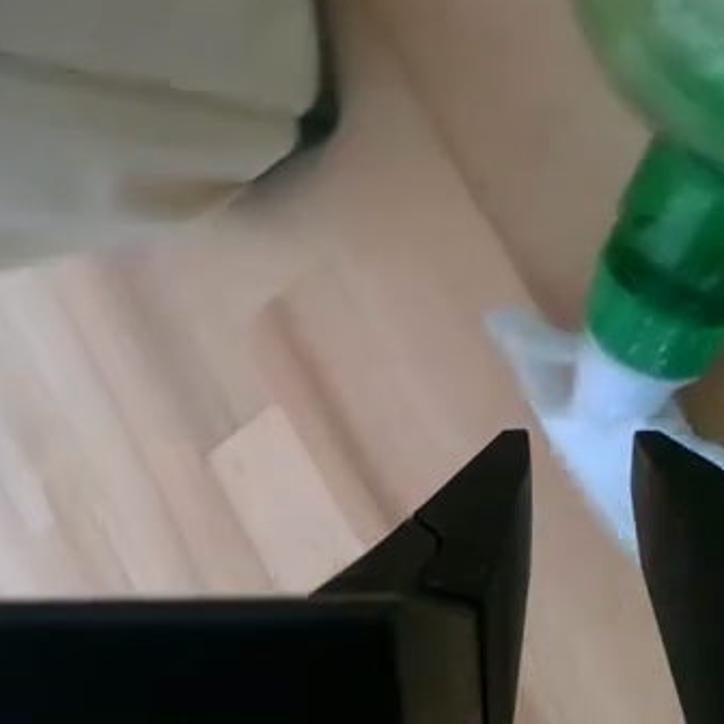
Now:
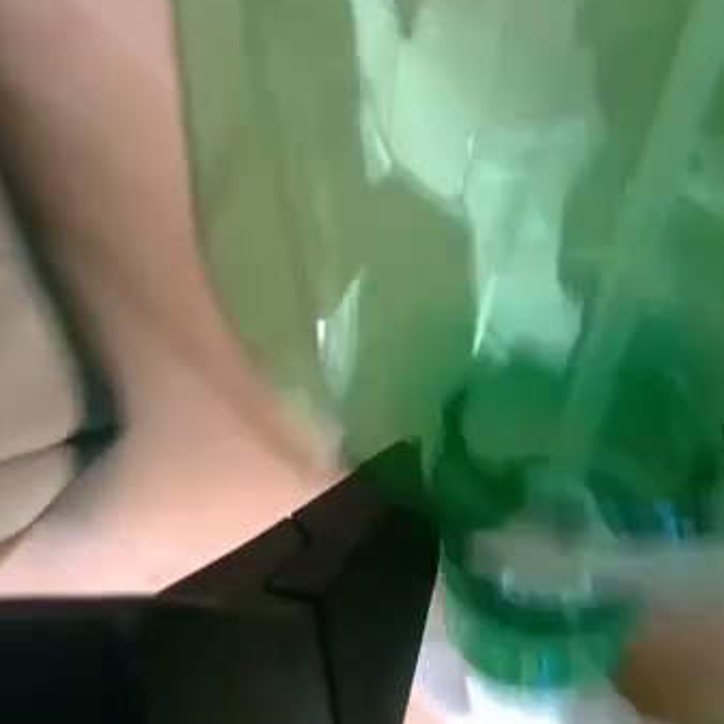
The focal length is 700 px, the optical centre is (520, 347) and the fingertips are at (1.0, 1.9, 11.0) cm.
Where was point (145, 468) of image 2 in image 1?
[337, 165]
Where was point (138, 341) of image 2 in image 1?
[355, 28]
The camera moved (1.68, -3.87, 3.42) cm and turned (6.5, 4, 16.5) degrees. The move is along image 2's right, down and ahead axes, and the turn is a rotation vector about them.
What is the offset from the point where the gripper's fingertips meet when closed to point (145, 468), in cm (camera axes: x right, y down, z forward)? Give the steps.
Same point in image 1: (337, 165)
Lens distortion: small
With the camera's turn undone = (337, 165) rotated by (-6.5, -4, -16.5) degrees = (255, 310)
Disparity in y = 310 - 468 = -158 px
Pixels from centre = 310 - 347 = -37 px
Depth = (focal length × move down - pixels from centre × move ahead) / disparity = (700 × (-3.87) - (-37) × 3.42) / (-158) = (-2709 - (-126.54)) / (-158) = -2582.46 / (-158) = 16.3 cm
Right of the camera = (x - centre x) × depth / focal length = (145 - 520) × 16.3 / 700 = -8.7 cm
Down from the camera = (y - centre y) × depth / focal length = (468 - 347) × 16.3 / 700 = 2.8 cm
Offset = (right, down, depth) - fingertips = (-8.7, 2.8, 16.3) - (1.0, 1.9, 11.0) = (-9.7, 0.9, 5.3) cm
Between the fingers? no
